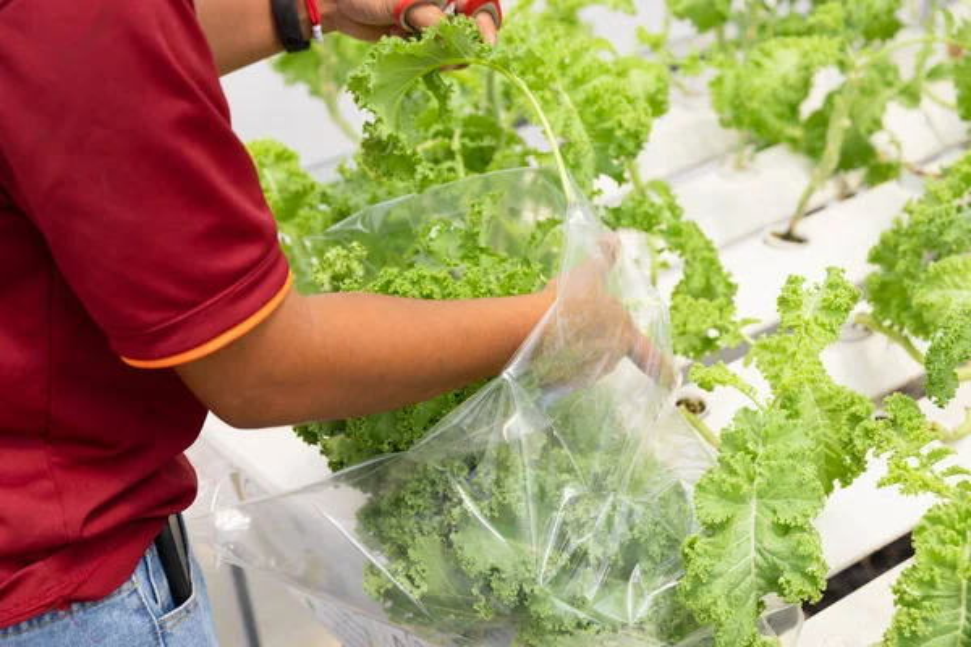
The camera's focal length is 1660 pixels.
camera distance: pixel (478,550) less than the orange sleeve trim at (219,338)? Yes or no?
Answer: No
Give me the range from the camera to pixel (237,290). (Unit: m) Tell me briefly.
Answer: Along the camera's viewing axis, pixel (237,290) is 1.092 m out.
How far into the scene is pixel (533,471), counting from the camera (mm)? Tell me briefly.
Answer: Measured from the camera, pixel (533,471) is 1398 mm away.
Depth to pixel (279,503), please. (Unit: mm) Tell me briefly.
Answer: Measured from the camera, pixel (279,503) is 1492 mm away.
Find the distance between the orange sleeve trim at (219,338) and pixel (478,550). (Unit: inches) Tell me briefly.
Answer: The distance separating the orange sleeve trim at (219,338) and pixel (478,550) is roughly 15.5 in.
